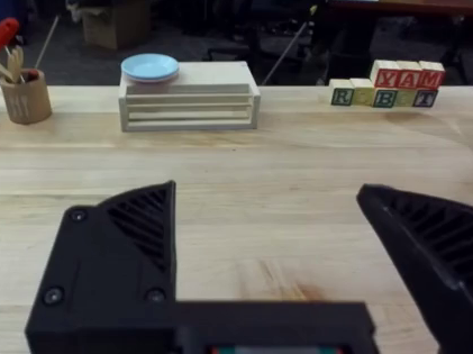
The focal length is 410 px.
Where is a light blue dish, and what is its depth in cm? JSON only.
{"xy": [147, 66], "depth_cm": 57.1}
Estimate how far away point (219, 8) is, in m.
2.725
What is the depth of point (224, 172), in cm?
48.2
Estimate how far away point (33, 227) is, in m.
0.407
